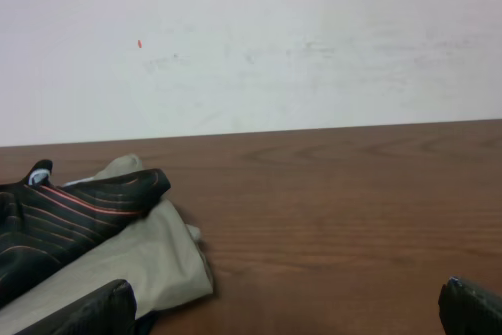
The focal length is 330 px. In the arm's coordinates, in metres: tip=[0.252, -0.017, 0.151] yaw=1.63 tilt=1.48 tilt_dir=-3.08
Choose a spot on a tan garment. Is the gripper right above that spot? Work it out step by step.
Tan garment: at (137, 265)
Where the gripper would land: below the image
Error right in the image ≈ -0.116 m
Error up in the image ≈ 0.111 m
Image right, in the arm's axes = (cos(yaw), sin(yaw)) = (cos(1.63), sin(1.63)) = (-0.059, 0.998)
Image up, in the arm's axes = (-sin(yaw), cos(yaw)) = (-0.998, -0.059)
Move = error right * image right + error up * image up = -0.116 * (-0.059, 0.998) + 0.111 * (-0.998, -0.059) = (-0.104, -0.122) m
New position = tip + move = (0.252, -0.017) + (-0.104, -0.122) = (0.148, -0.139) m
Length of the move = sqrt((-0.104)^2 + (-0.122)^2) = 0.160 m
Lined up (within 0.02 m)? 0.160 >= 0.02, so no
